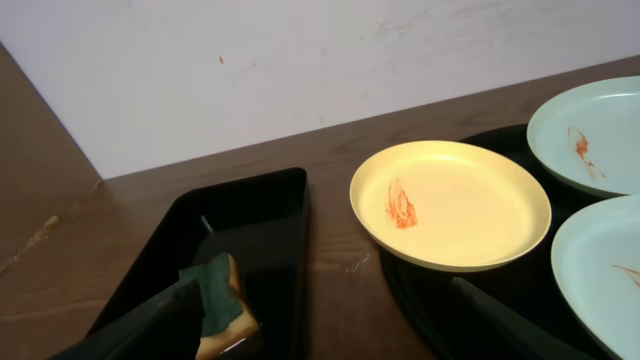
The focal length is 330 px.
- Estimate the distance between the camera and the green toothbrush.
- Green toothbrush not found.
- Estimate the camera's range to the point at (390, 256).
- 30.8 cm.
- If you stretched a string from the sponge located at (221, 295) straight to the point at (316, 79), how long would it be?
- 40.7 cm.
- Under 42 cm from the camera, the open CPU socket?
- Not found.
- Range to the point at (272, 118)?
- 61.7 cm.
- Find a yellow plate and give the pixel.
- (450, 206)
